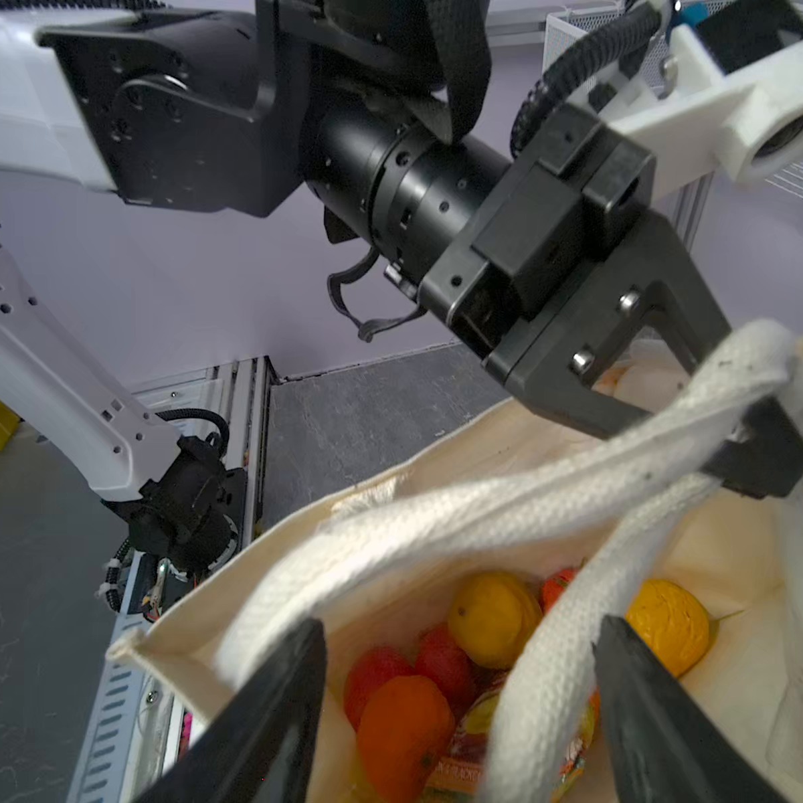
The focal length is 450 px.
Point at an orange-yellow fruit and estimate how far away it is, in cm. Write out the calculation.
Position in the image: (405, 726)
Endpoints: (363, 713), (438, 759)
Size in the image = √((438 - 363)² + (759 - 713)²) = 88 px
True size ≈ 5.9 cm
Depth = focal length · true size / size in the image = 450 · 5.9 / 88 = 30.2 cm
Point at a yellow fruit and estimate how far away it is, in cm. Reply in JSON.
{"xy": [668, 617], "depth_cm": 32.6}
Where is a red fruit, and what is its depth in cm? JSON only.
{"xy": [379, 664], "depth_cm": 34.8}
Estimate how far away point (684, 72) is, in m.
0.15
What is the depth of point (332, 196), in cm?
18.4
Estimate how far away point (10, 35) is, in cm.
15.7
